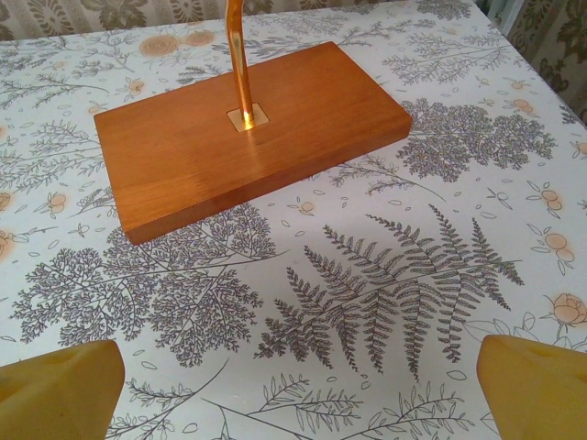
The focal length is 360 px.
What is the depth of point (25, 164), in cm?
26.9
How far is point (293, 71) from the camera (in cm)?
29.7
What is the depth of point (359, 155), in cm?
26.3
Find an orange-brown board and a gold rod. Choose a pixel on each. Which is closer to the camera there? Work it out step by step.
Orange-brown board: pixel (249, 137), depth ~ 25.4 cm
Gold rod: pixel (237, 55), depth ~ 22.1 cm
Compare the depths: 22.1 < 25.4
Answer: gold rod
